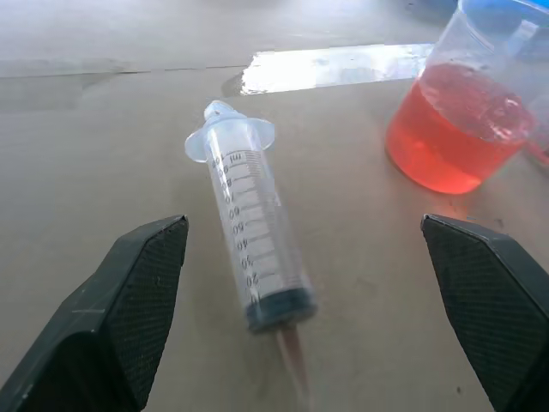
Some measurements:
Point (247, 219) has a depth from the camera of 16 cm.
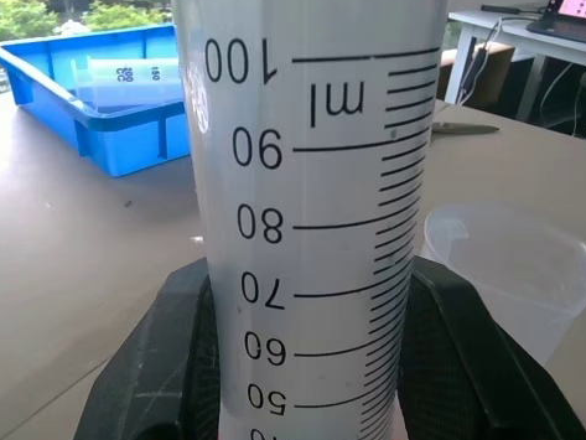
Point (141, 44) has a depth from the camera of 53 cm.
